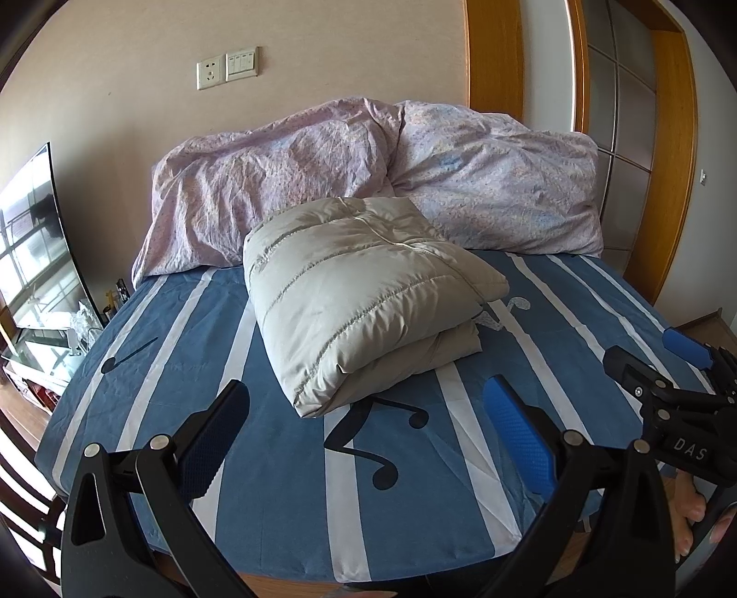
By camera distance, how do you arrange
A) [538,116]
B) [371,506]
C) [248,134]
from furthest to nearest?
[538,116], [248,134], [371,506]

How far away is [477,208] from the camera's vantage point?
1.762 feet

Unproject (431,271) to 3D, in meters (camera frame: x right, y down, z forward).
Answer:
(0.066, -0.028, 0.287)

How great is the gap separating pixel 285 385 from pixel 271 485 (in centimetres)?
10.2

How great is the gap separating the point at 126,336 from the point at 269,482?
1.244 feet

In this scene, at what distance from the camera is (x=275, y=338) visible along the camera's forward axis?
0.28 m

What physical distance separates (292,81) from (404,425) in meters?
0.72

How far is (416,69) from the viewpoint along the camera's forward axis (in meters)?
0.51

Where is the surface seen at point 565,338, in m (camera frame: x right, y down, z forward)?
(0.303, 0.061, 0.356)

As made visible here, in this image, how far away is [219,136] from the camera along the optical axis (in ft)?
1.60

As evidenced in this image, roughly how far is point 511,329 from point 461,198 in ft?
0.98

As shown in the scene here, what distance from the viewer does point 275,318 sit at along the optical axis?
0.29m

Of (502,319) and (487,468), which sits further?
(502,319)

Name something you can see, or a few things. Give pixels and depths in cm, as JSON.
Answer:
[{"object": "bed", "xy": [276, 482], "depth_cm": 21.1}, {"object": "pink duvet", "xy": [286, 183], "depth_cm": 49.8}, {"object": "folded puffer jacket", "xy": [363, 294], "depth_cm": 25.8}]

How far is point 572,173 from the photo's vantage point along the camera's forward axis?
20.08 inches

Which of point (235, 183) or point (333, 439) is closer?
point (333, 439)

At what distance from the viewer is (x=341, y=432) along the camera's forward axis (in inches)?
10.24

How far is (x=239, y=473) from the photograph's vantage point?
0.704 ft
